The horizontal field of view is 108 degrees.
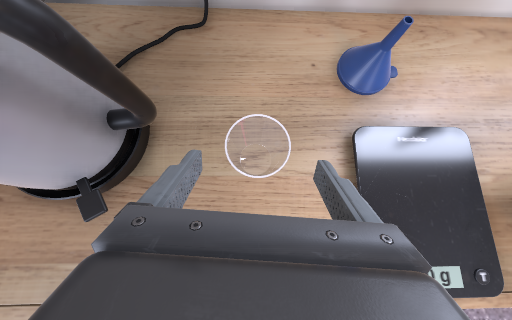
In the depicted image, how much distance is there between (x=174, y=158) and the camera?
10.37 inches

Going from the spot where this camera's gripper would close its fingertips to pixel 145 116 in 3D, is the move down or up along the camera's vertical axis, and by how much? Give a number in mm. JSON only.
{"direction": "up", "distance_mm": 47}

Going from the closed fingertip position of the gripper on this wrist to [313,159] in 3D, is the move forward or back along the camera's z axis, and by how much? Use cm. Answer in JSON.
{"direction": "forward", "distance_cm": 10.7}

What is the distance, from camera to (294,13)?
0.322 metres

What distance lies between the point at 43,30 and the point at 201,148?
0.183m

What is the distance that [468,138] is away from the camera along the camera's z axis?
10.51 inches

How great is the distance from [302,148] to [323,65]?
0.478 feet

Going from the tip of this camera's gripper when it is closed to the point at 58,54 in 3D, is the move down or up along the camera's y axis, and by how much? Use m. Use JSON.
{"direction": "up", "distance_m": 0.063}

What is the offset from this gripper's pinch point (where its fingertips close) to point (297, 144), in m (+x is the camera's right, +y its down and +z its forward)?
(0.058, -0.027, 0.110)

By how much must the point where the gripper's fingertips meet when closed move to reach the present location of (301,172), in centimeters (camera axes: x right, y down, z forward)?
(6.2, 1.3, 10.2)

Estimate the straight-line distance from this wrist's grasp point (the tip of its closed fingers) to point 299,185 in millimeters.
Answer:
119

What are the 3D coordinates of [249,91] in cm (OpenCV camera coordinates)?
(-1.0, -10.6, 28.9)

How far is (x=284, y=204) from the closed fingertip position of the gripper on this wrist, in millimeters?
114

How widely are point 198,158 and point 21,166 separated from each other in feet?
0.509

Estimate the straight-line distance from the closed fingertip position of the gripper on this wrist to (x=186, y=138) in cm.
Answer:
15.2

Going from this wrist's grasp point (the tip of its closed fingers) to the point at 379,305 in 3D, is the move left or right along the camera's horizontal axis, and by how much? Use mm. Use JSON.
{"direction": "right", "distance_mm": 30}

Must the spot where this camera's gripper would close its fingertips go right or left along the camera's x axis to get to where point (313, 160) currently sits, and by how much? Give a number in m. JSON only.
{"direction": "right", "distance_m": 0.081}

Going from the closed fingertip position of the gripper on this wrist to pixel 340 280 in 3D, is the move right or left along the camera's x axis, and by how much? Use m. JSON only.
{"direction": "right", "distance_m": 0.022}

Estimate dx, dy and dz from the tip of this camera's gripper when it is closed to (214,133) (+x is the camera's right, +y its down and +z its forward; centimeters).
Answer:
(-6.3, -4.3, 10.9)

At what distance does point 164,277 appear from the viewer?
0.166ft
